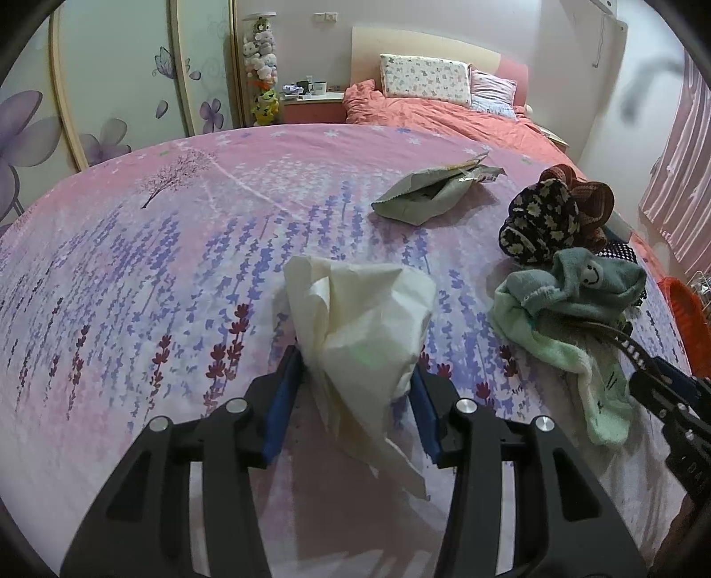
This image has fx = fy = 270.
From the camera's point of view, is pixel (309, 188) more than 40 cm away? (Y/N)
N
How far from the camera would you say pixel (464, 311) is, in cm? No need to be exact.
about 15 cm
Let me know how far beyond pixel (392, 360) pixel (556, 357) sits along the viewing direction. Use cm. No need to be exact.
about 3 cm
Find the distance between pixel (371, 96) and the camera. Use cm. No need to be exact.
about 139 cm
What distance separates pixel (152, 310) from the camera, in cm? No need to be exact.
about 14 cm
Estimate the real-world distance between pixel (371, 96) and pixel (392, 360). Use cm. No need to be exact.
about 179 cm
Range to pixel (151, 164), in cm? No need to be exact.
about 28 cm
